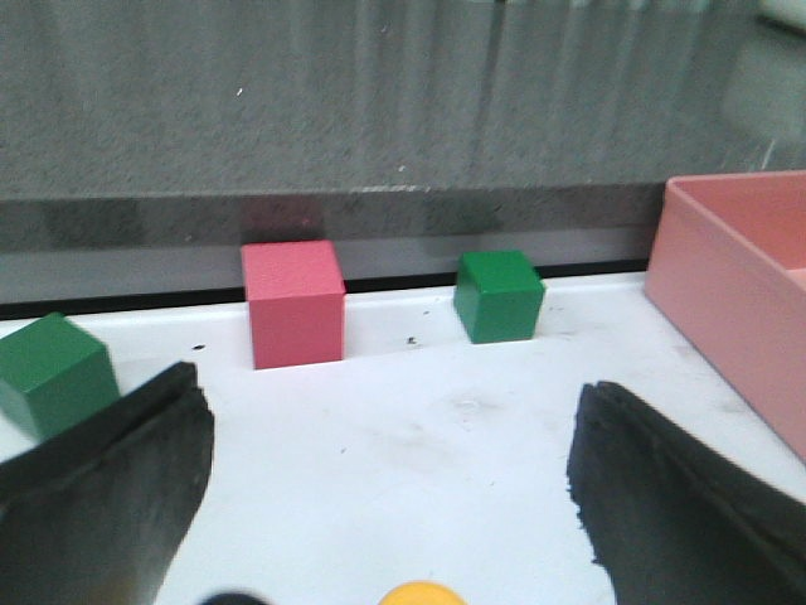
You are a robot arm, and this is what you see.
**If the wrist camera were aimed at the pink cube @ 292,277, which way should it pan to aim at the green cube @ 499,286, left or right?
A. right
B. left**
A.

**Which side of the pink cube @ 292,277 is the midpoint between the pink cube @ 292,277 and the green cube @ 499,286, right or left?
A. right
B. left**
A.

